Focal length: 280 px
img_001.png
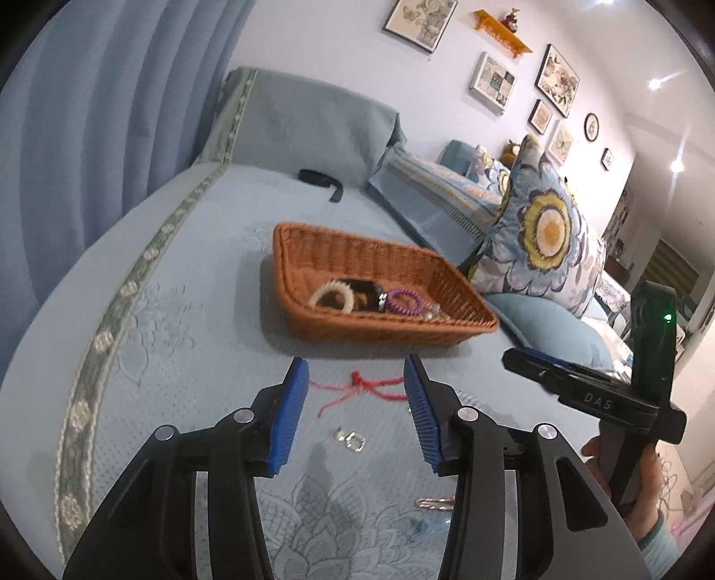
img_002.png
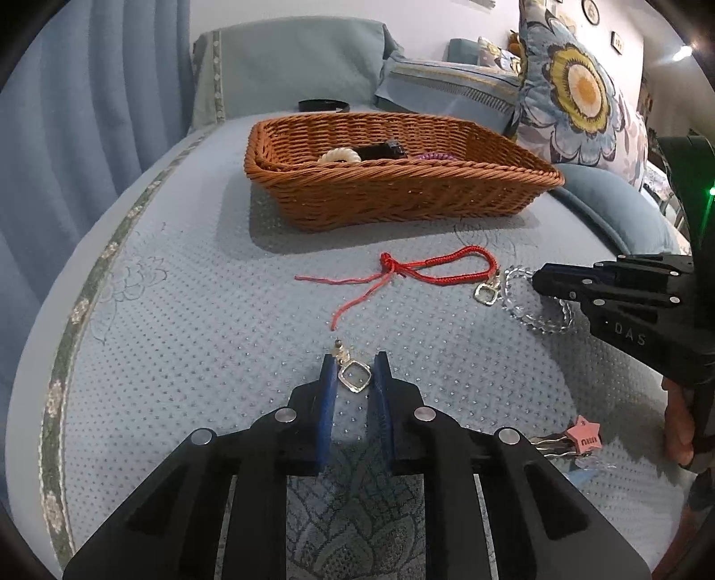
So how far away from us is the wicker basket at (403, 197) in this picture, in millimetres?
about 189 mm
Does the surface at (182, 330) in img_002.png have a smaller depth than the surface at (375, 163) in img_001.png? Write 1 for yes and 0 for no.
1
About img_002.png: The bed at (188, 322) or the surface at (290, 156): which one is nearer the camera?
the bed at (188, 322)
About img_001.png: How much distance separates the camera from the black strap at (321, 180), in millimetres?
about 998 mm
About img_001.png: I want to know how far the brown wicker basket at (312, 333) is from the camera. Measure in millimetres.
about 270 mm
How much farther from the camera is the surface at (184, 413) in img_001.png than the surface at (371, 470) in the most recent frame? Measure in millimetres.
75 mm
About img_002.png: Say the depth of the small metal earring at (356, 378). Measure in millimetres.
about 124 mm
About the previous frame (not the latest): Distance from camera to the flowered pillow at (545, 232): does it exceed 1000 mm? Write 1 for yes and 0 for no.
0
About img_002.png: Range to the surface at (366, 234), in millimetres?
about 203 mm
